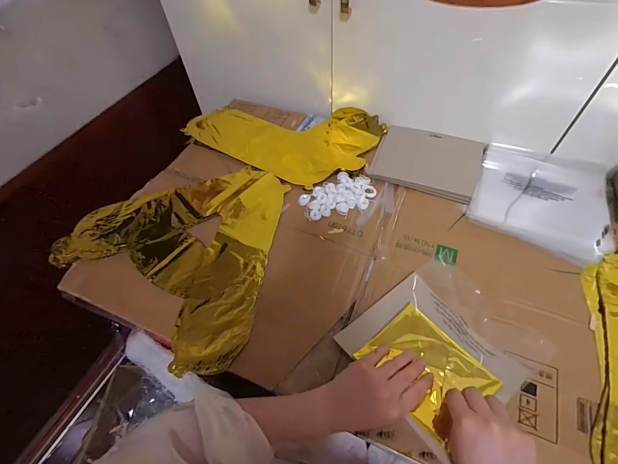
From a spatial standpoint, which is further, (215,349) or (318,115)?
(318,115)

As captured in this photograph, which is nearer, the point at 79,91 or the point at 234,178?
the point at 234,178

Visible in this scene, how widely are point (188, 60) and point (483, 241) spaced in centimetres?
85.7

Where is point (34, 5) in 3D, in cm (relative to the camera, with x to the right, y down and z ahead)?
(-58.4, -48.2, 68.8)

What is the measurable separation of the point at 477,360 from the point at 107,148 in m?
0.976

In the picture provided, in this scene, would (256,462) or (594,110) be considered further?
(594,110)

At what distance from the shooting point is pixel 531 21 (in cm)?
52.0

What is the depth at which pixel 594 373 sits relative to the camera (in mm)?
418

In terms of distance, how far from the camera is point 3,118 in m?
0.691

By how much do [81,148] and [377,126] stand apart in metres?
0.733

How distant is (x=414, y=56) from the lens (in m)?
0.617

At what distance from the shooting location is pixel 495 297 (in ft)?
1.586

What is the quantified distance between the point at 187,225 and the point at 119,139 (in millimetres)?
515

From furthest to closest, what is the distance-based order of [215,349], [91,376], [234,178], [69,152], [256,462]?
1. [91,376]
2. [69,152]
3. [234,178]
4. [215,349]
5. [256,462]

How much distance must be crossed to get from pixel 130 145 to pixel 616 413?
1147mm

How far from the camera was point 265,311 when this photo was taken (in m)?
0.492

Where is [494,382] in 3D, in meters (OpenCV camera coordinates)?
(0.227, 0.184, 0.396)

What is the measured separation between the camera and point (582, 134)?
587mm

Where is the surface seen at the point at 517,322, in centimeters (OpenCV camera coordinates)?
(29.6, 12.9, 46.0)

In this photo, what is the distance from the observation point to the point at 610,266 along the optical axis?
1.636 feet

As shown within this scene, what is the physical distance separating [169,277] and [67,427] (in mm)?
1087

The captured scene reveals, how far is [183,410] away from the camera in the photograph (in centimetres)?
36.6

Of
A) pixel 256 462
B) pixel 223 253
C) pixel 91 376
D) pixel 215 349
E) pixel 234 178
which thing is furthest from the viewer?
pixel 91 376
